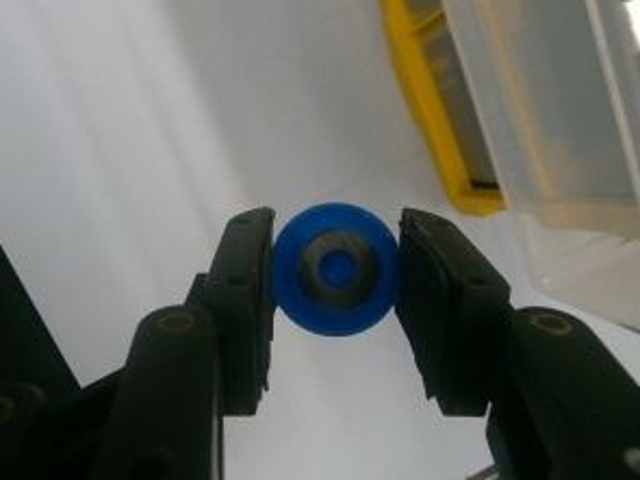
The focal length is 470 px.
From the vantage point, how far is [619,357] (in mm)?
437

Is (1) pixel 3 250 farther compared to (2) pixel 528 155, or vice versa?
(1) pixel 3 250

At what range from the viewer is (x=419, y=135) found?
37.0 centimetres

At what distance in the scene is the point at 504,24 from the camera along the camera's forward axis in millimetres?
241

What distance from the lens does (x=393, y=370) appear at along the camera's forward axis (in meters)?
0.394

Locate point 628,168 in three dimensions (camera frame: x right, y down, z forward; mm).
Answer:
(131, -31, 206)

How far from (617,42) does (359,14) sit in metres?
0.210

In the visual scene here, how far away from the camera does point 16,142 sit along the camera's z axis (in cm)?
31.0

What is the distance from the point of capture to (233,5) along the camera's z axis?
32.8 cm

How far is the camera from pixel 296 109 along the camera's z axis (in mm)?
348

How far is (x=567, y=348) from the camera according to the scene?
0.066 meters

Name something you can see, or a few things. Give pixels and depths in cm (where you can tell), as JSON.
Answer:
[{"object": "small blue disc", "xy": [337, 270], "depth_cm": 9.0}, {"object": "clear drawer", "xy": [597, 140]}]

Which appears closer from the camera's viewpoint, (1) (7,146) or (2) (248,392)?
(2) (248,392)

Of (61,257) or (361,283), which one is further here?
(61,257)

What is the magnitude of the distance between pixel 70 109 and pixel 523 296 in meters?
0.381

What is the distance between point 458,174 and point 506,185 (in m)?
0.070

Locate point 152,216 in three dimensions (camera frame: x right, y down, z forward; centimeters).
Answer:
(-12.1, -1.7, 33.7)

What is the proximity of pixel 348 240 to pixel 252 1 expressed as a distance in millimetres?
300
